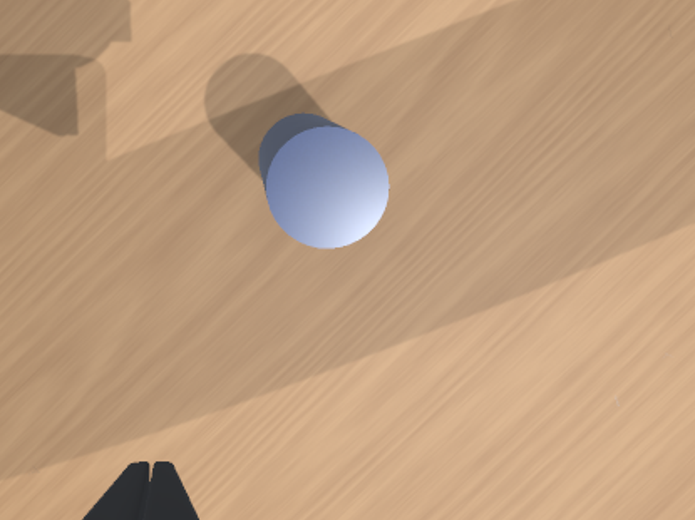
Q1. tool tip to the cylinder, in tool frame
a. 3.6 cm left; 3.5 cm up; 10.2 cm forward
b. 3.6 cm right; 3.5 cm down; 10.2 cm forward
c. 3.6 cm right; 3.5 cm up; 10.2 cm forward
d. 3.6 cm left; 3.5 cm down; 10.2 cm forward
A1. c.

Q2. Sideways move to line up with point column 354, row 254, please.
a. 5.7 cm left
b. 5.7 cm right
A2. b.

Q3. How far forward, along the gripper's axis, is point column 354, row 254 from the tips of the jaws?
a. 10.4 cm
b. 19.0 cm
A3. b.

